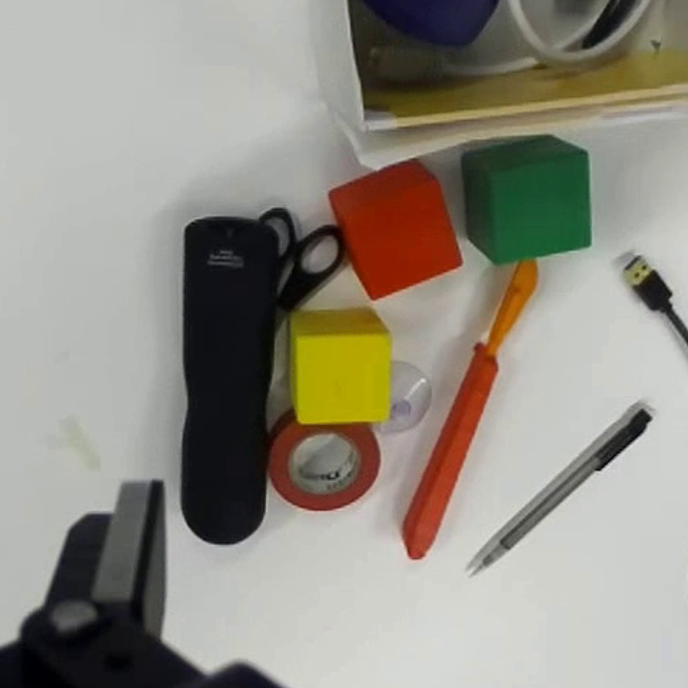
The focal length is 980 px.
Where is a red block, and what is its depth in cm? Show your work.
Position in the image: (392, 202)
Edge pixels: (347, 245), (447, 210)
Size in pixels = √((447 − 347)² + (245 − 210)²) = 106 px
Physical size ≈ 5.1 cm
Depth = focal length × physical size ÷ size in pixels = 980 × 5.1 ÷ 106 = 47.2 cm
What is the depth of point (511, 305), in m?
0.539
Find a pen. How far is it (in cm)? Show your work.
Position in the image: (632, 421)
Edge pixels: (467, 573), (649, 409)
Size in pixels = √((649 − 467)² + (573 − 409)²) = 245 px
Physical size ≈ 15.0 cm
Depth = focal length × physical size ÷ size in pixels = 980 × 15.0 ÷ 245 = 60.0 cm
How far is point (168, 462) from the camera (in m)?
0.582
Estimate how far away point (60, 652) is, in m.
0.109
